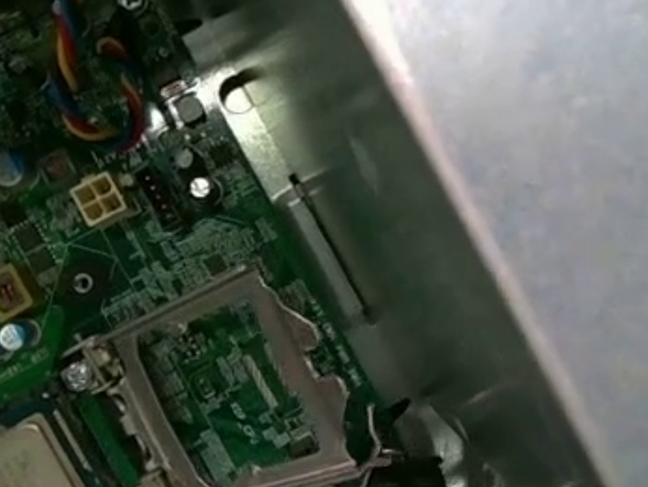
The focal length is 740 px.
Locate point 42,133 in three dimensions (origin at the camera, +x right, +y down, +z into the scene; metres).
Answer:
(-0.069, -0.027, 0.187)

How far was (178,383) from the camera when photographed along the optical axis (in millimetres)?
186

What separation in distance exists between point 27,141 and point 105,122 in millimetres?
20

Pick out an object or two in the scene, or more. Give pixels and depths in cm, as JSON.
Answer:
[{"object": "smooth grey power-supply box", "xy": [583, 150], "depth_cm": 4.6}]

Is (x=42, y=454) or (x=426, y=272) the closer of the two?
(x=426, y=272)

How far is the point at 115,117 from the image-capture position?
187 millimetres

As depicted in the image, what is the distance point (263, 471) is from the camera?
186mm

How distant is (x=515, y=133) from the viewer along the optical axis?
46 mm

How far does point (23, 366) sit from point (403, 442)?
97 millimetres

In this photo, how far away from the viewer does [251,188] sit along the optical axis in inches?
7.39

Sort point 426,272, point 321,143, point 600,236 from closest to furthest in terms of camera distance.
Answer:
point 600,236, point 426,272, point 321,143

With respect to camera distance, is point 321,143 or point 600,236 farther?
point 321,143

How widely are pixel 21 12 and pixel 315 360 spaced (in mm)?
112

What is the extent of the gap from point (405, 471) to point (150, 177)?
0.087m

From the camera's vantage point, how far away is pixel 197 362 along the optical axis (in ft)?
0.611

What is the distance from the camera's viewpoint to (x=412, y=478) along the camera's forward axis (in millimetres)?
139

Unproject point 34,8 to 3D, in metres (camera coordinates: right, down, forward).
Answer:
(-0.071, -0.057, 0.187)

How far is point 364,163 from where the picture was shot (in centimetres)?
7.3
